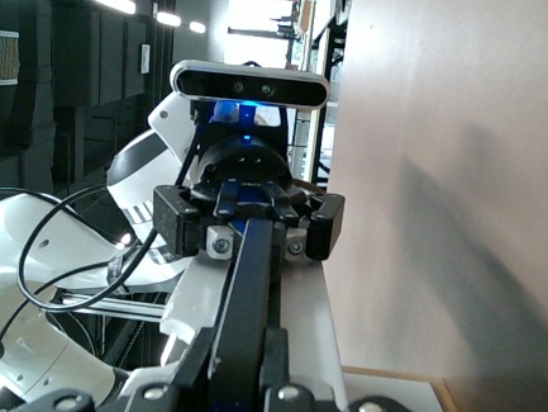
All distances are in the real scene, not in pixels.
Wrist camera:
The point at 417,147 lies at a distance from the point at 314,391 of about 420 millimetres.
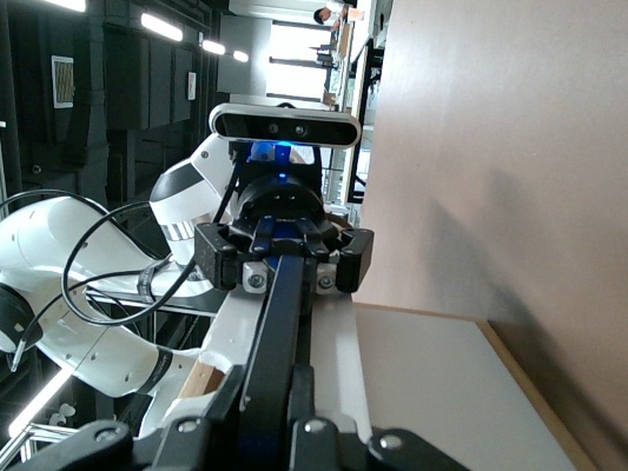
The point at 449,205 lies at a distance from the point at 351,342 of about 338 millimetres.
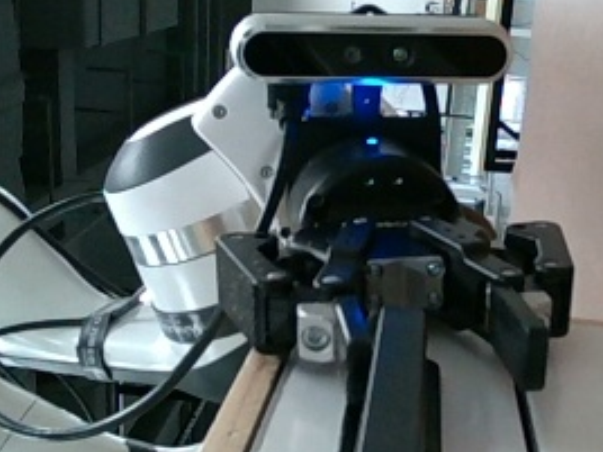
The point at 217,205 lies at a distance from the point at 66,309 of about 182 millimetres.
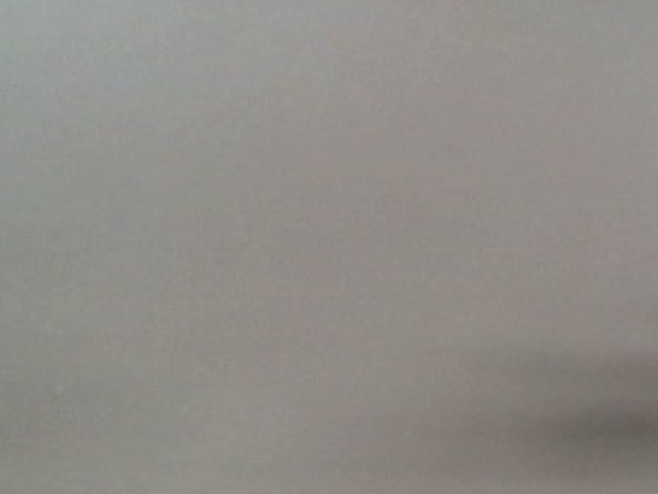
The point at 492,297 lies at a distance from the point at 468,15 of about 158 millimetres.
